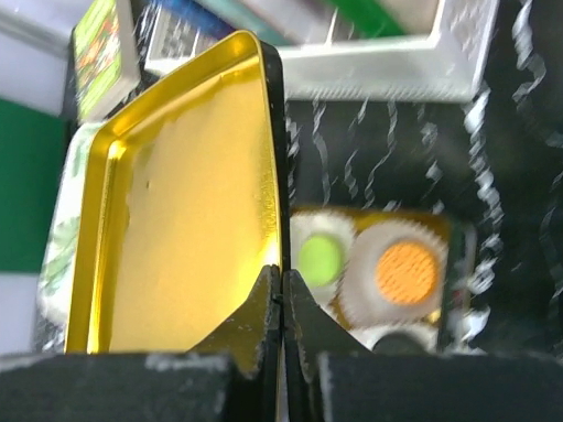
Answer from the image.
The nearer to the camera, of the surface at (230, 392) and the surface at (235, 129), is the surface at (230, 392).
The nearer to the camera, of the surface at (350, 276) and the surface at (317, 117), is the surface at (350, 276).
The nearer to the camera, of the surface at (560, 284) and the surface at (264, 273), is the surface at (264, 273).
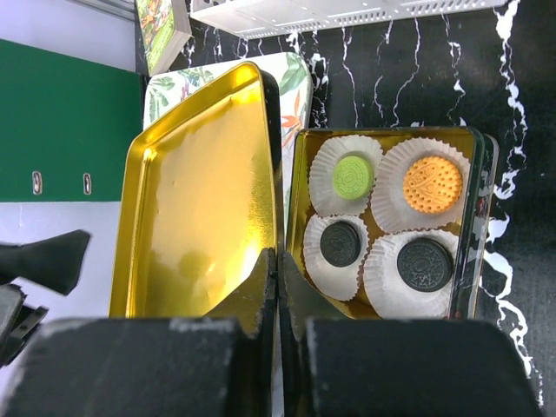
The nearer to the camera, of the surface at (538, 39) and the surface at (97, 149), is the surface at (538, 39).
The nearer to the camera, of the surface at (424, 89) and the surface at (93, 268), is the surface at (424, 89).
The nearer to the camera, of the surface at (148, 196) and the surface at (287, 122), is the surface at (148, 196).
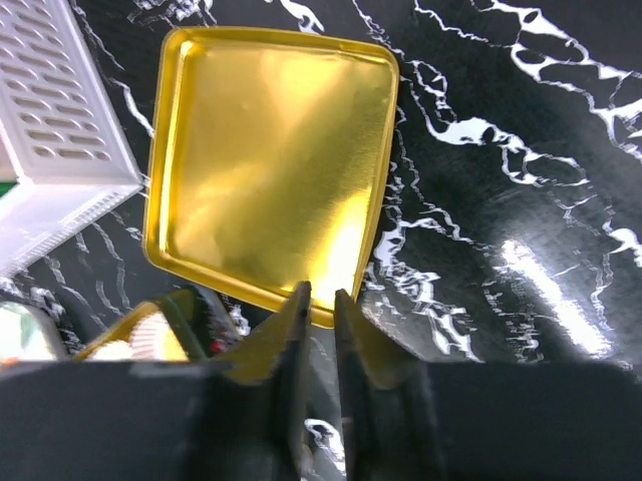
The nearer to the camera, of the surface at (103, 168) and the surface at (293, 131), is the surface at (293, 131).
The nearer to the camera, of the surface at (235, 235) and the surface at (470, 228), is the surface at (470, 228).
